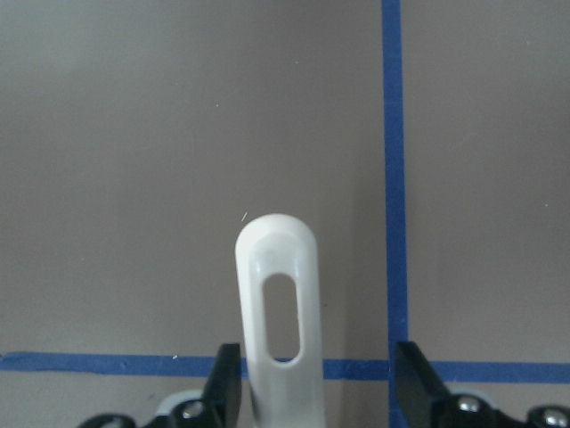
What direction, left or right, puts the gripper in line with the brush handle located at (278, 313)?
left
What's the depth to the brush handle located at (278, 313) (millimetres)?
Somewhere near 203 mm.
